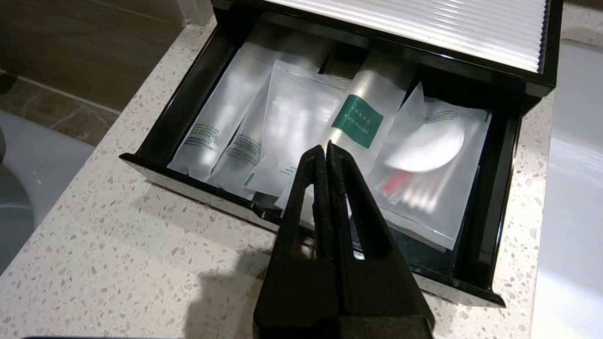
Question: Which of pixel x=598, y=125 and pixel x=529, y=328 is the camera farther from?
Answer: Pixel x=598, y=125

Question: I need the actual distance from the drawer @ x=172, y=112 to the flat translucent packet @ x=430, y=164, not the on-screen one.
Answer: 16.5 centimetres

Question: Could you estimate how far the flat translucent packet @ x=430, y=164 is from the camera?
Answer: 20.9 centimetres

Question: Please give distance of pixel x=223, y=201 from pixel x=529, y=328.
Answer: 19.4 centimetres

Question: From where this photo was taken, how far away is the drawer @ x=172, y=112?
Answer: 20.7 centimetres

